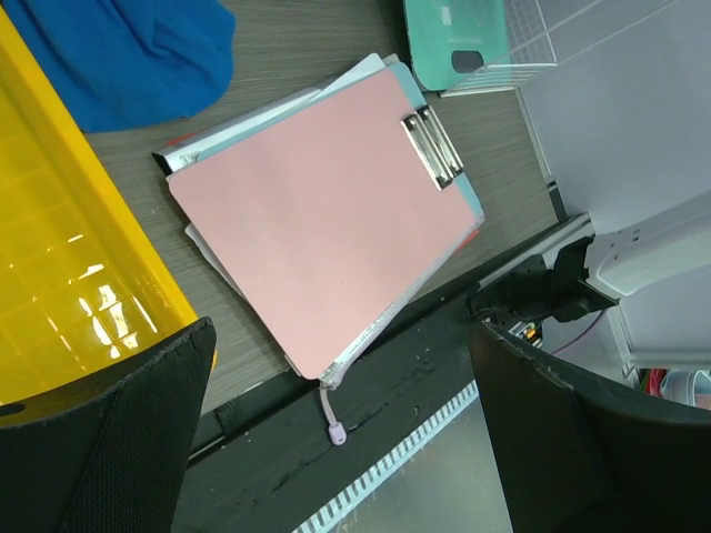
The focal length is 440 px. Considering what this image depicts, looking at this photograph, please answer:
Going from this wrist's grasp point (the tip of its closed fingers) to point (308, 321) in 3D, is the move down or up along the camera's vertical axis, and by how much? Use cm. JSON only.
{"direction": "down", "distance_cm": 3.1}

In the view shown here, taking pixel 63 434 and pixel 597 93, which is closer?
pixel 63 434

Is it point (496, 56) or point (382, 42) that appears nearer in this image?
point (382, 42)

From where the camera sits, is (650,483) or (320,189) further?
(320,189)

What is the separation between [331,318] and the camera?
0.427 meters

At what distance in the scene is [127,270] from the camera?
1.077 feet

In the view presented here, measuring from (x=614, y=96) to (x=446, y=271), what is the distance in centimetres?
46.4

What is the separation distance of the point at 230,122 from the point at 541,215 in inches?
21.22

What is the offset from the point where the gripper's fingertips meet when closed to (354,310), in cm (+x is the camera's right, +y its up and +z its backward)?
(0.2, -2.4, -29.5)

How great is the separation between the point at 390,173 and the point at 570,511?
0.443m

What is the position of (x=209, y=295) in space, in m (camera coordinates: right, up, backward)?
(-0.129, -0.024, -0.383)

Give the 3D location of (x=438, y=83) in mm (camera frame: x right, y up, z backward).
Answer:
(111, 251, -587)

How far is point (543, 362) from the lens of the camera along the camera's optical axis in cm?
10.1

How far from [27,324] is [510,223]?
23.89 inches

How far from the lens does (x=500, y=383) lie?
4.65 inches

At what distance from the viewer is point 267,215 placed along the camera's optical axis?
40.5 centimetres

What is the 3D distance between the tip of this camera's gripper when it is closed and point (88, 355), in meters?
0.265

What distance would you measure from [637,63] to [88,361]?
848 mm

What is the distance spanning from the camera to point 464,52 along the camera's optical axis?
626 mm

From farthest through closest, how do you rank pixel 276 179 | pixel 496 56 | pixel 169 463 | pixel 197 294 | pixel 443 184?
1. pixel 496 56
2. pixel 443 184
3. pixel 276 179
4. pixel 197 294
5. pixel 169 463

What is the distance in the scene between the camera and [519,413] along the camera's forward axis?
106 millimetres

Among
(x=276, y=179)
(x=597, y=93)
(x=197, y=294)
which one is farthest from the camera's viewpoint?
(x=597, y=93)

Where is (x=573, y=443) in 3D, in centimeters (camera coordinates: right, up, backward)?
(4.1, -3.3, -8.1)

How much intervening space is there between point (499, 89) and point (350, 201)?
403 mm

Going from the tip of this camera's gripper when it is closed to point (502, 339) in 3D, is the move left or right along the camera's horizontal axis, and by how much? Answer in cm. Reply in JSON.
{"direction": "right", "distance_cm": 4.4}

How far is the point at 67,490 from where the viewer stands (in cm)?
6.8

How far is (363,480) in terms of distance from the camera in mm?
445
